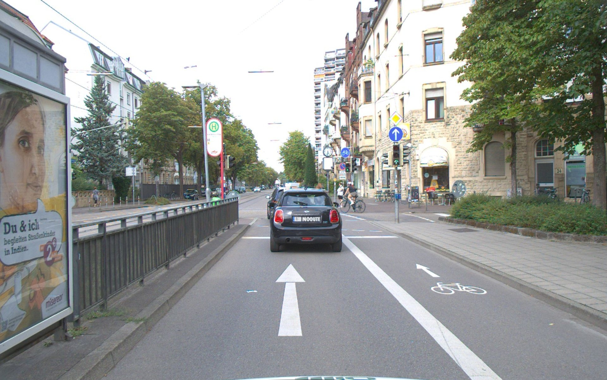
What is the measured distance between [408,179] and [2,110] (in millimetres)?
32824

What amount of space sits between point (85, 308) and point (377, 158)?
141 feet

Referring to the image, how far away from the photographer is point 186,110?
2267 inches

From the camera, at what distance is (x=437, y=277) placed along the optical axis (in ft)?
27.9

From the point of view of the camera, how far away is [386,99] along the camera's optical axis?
1656 inches

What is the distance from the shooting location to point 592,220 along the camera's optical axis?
11477mm

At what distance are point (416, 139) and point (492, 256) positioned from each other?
78.8 ft

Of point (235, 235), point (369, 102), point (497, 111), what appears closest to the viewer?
point (235, 235)

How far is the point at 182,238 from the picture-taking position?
9.47 meters

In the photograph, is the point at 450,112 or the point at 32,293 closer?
the point at 32,293

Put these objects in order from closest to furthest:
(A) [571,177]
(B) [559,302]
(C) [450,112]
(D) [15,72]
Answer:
1. (D) [15,72]
2. (B) [559,302]
3. (A) [571,177]
4. (C) [450,112]

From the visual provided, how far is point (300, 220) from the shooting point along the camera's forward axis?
1132cm

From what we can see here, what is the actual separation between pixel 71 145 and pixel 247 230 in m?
12.9

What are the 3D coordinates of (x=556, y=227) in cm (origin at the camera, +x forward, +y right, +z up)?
(1215, 591, -91)

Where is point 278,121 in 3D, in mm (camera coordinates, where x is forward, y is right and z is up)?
(62798, -3695, 7685)

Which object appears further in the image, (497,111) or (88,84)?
(88,84)

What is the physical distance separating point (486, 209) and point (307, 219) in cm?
828

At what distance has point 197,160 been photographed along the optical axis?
77.0 metres

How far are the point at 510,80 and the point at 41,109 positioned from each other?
13.4 metres

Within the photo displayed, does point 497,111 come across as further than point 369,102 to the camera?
No

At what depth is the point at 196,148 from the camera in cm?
7355

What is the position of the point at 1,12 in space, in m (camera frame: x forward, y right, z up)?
(3.85, -2.31, 1.25)

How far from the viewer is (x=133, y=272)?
21.7 feet
